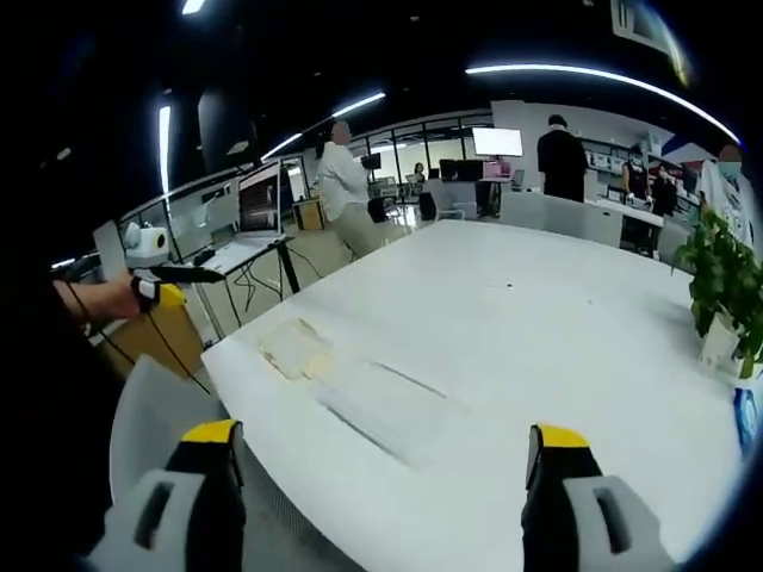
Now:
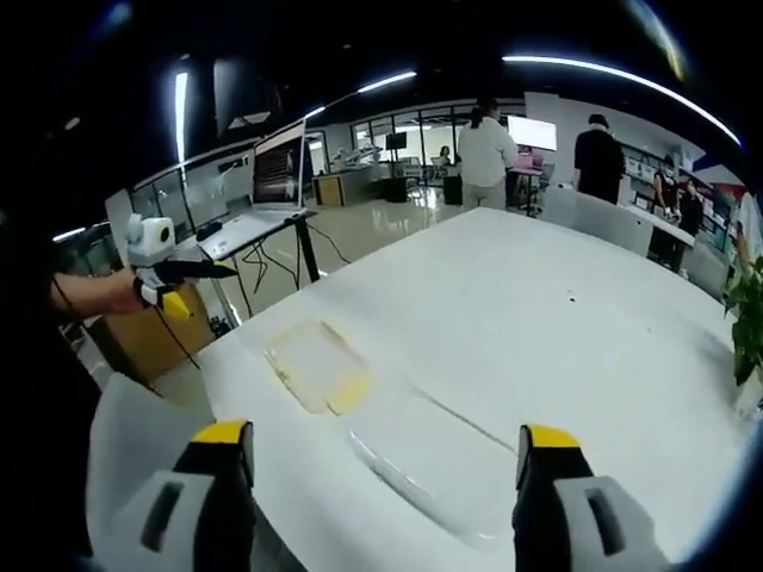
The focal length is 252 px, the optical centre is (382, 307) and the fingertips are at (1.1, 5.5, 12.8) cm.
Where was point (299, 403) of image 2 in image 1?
[281, 374]
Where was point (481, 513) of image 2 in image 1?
[432, 449]
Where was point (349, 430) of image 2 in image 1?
[318, 388]
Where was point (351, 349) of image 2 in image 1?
[319, 335]
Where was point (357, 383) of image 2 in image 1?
[325, 358]
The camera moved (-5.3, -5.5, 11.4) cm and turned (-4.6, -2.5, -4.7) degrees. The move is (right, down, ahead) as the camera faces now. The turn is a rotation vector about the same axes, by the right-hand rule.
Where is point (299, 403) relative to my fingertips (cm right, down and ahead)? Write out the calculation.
Match in image 1: (281, 374)
Lens distortion: small
Corrected for the turn = (281, 374) rotated by (4.6, 2.5, 4.7) degrees = (291, 344)
Parallax in y = 344 - 403 = -59 px
Pixels from centre = 344 - 307 = 37 px
Depth = (focal length * move down - pixels from centre * move ahead) / parallax = (252 * (-5.5) - 37 * 11.4) / (-59) = (-1386 - 421.8) / (-59) = -1807.8 / (-59) = 30.6 cm
Right of the camera ~ -11.1 cm
Down from the camera ~ 12.9 cm
Offset = (right, down, depth) - fingertips = (-11.1, 12.9, 30.6) - (1.1, 5.5, 12.8) = (-12.2, 7.4, 17.8) cm
Between the fingers? no
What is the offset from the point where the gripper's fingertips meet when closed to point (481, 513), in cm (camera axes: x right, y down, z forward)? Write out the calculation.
Match in image 1: (432, 449)
Lens distortion: too large to triangulate
Estimated depth ~ 16.4 cm
Right of the camera ~ 9.3 cm
Down from the camera ~ 19.4 cm
Offset = (right, down, depth) - fingertips = (9.3, 19.4, 16.4) - (1.1, 5.5, 12.8) = (8.2, 13.9, 3.6) cm
Between the fingers? no
